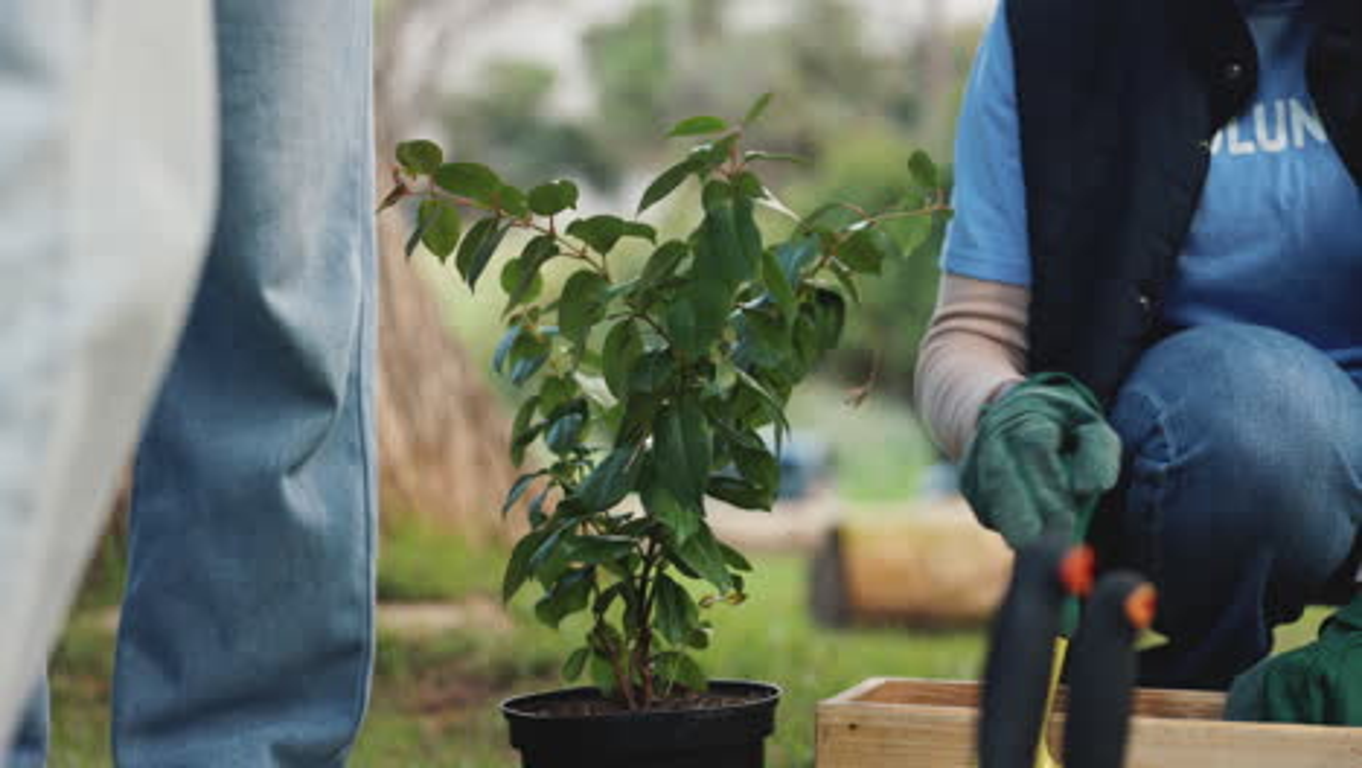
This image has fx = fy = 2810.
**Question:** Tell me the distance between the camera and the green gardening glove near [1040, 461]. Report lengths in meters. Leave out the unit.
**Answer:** 1.74

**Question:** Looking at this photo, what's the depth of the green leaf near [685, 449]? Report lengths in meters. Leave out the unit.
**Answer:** 2.08

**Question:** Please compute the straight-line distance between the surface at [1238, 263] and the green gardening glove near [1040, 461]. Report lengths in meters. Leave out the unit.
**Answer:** 0.45

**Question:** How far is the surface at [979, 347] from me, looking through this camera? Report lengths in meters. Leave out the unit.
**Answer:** 2.14

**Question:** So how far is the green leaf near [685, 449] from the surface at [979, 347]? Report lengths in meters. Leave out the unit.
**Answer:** 0.24

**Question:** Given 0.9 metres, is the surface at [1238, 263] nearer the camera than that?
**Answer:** nope

